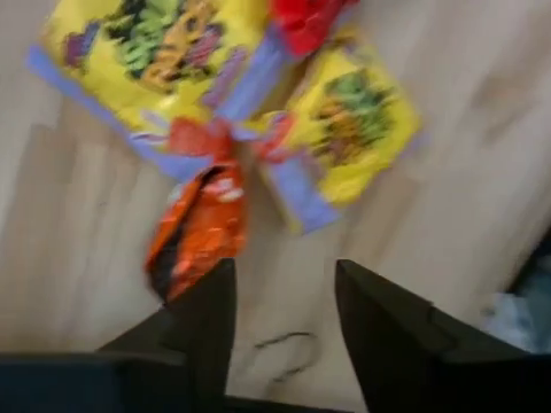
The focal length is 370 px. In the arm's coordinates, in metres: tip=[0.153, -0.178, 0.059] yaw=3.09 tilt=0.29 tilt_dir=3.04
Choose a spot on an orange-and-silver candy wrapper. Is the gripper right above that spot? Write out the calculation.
Orange-and-silver candy wrapper: at (200, 234)
Going straight down, the gripper lands at: (241, 211)
Gap right in the image ≈ -0.019 m
Gap up in the image ≈ -0.008 m
Image right, in the arm's axes = (cos(yaw), sin(yaw)) = (cos(3.09), sin(3.09)) = (-0.999, 0.052)
Image up, in the arm's axes = (-sin(yaw), cos(yaw)) = (-0.052, -0.999)
Move = gap right * image right + gap up * image up = -0.019 * (-0.999, 0.052) + (-0.008) * (-0.052, -0.999) = (0.019, 0.007) m
Target = tip + move = (0.153, -0.178) + (0.019, 0.007) = (0.172, -0.171) m
Distance to move = sqrt(0.019^2 + 0.007^2) = 0.02025 m
Lined up (within 0.02 m)? 0.02025 >= 0.02, so no
